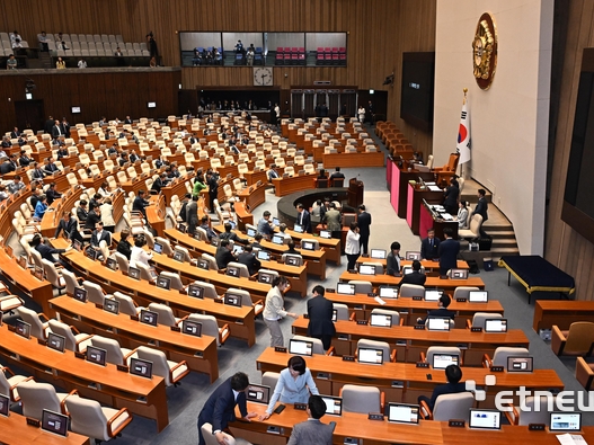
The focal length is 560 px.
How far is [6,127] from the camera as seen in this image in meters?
25.2

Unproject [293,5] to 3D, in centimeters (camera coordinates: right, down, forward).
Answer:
(-19, -1272, 3290)

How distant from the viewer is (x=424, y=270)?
1143 cm

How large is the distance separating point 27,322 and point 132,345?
1.46 m

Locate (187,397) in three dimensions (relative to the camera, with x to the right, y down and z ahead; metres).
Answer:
(-1.47, 2.35, 7.63)

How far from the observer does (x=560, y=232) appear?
11.2 meters

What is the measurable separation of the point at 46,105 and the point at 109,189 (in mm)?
12444

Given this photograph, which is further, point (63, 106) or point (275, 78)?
point (275, 78)

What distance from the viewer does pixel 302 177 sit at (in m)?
20.1

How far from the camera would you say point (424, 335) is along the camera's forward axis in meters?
8.14

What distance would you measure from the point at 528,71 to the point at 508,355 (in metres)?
7.37

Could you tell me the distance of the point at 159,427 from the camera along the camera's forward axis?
682 centimetres

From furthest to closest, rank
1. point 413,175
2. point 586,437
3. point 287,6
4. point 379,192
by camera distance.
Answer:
point 287,6, point 379,192, point 413,175, point 586,437

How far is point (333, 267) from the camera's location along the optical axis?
12986mm

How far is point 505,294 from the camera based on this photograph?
11310mm

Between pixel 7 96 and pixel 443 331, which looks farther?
pixel 7 96

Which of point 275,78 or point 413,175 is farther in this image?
point 275,78

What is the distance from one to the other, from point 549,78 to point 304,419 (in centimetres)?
897

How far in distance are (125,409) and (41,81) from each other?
79.8 ft

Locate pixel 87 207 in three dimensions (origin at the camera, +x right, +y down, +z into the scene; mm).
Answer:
(-5681, -398, 15469)

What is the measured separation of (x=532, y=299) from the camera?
11.0 m

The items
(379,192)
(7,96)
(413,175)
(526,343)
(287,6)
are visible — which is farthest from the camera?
(287,6)

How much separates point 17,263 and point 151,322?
13.7 feet
